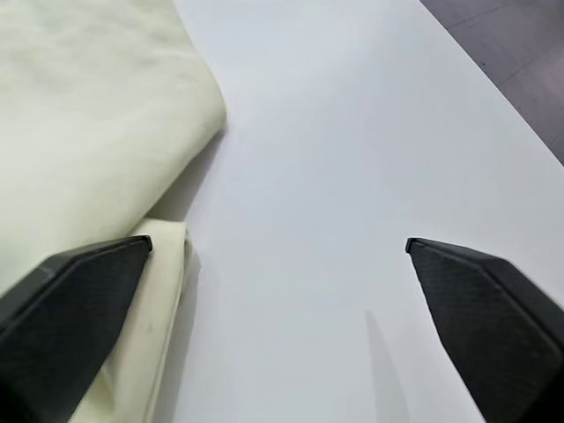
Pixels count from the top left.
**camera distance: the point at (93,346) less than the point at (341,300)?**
Yes.

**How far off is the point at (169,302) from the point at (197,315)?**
18 mm.

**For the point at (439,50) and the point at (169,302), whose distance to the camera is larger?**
The point at (439,50).

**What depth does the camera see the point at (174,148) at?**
127 mm.

